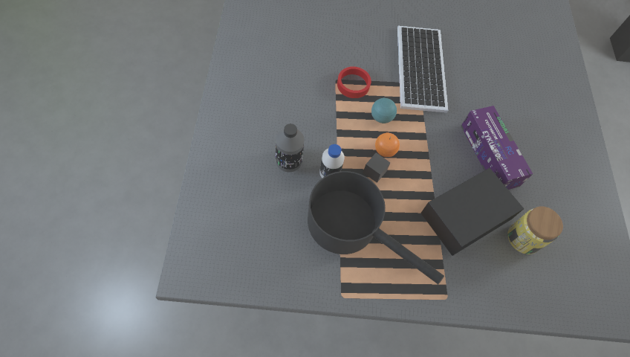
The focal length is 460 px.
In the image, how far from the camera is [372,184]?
106.0cm

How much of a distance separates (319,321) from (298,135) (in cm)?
87.9

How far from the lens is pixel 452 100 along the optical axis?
1.31 m

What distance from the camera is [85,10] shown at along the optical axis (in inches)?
90.49

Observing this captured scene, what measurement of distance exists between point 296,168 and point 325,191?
0.319ft

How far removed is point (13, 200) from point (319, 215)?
138.7 cm

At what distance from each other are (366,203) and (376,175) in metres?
0.07

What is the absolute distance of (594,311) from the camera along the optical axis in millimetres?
1056

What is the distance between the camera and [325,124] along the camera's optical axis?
123.7 centimetres

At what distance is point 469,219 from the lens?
3.493 feet

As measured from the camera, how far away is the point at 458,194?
3.586ft

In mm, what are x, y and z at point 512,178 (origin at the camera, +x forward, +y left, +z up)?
(1119, -477, -1)

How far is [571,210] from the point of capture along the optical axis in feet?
3.85

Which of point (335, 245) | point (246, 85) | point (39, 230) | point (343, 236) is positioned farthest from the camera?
point (39, 230)

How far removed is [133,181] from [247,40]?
871 mm

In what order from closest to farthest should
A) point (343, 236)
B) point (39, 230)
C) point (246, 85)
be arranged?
point (343, 236), point (246, 85), point (39, 230)

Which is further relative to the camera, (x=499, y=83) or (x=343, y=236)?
(x=499, y=83)

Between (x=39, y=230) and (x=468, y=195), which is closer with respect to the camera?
(x=468, y=195)

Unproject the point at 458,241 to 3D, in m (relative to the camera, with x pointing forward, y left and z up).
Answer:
(1.038, -0.321, -0.140)

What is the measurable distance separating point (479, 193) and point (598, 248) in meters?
0.33

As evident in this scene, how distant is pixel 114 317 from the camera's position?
1.65m

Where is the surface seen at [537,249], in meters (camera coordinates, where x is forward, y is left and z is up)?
(1.073, -0.514, -0.164)
